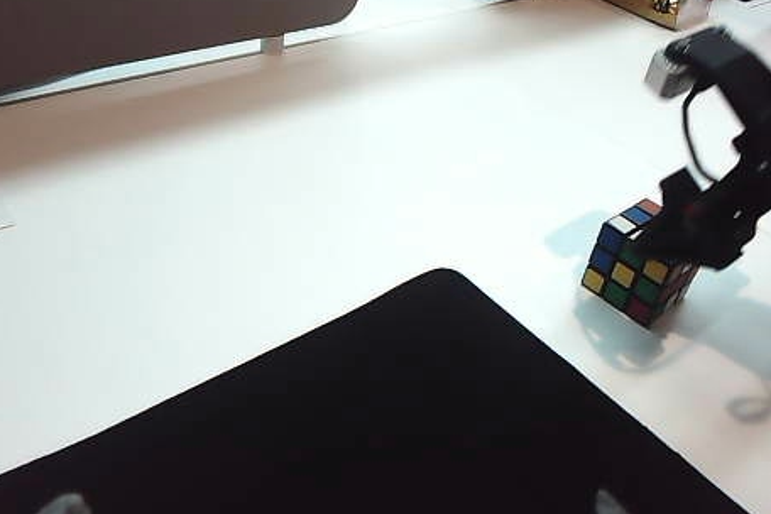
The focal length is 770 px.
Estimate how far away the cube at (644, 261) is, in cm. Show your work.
True span ≈ 7.8 cm
Opposite edges: (600, 231), (685, 290)
Span in pixels = √((685 − 600)² + (290 − 231)²) = 103 px
Depth = focal length × true span / span in pixels = 770 × 7.8 / 103 = 58.3 cm
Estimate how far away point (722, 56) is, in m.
0.464
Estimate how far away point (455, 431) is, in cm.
44.3
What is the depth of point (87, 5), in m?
0.625
